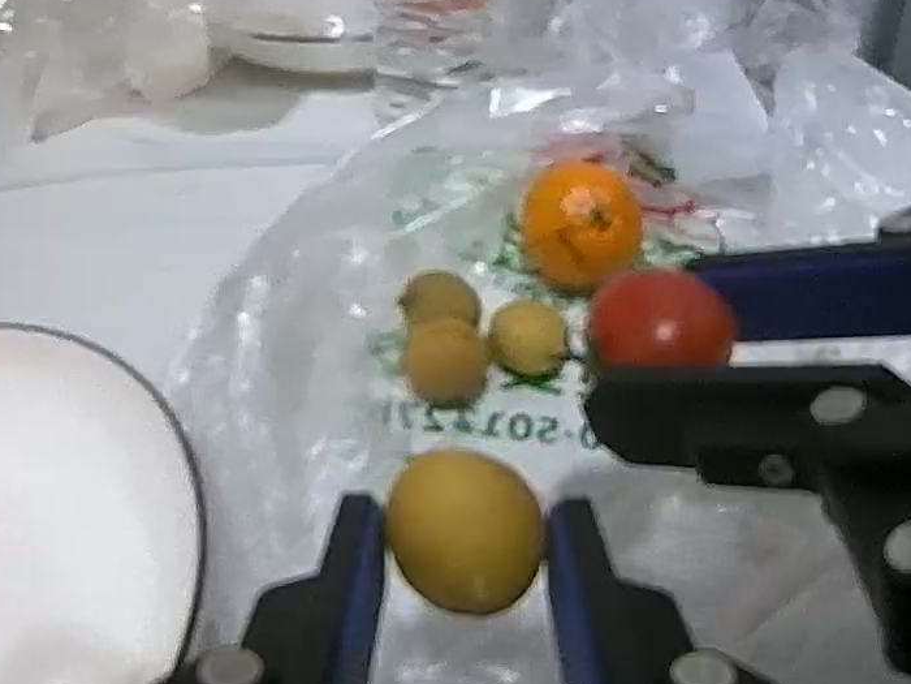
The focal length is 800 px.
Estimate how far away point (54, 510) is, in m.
0.20
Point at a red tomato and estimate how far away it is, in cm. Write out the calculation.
Position in the image: (643, 314)
Opposite edges: (590, 316), (733, 316)
Span in the image = 733 - 590 = 143 px
Actual span: about 2.6 cm
Distance from the camera = focal length * actual span / span in the image = 800 * 2.6 / 143 = 14.5 cm
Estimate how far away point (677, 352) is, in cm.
13.2
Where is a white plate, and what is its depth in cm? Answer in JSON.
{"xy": [35, 473], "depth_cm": 21.0}
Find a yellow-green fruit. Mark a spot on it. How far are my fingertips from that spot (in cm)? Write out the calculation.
Where the fingertips would meet: pixel (457, 533), depth: about 13.1 cm
Yellow-green fruit: pixel (462, 515), depth: about 11.3 cm
Forward = object depth - fingertip depth = 11.3 - 13.1 = -1.8 cm
Right of the fingertips: about 0.1 cm
Down from the fingertips: about -0.7 cm
Distance = sqrt(forward^2 + right^2 + down^2) = sqrt((-1.8)^2 + 0.1^2 + (-0.7)^2) = 1.9 cm
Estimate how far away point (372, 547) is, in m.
0.11
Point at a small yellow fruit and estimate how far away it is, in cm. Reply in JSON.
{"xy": [527, 338], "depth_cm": 24.7}
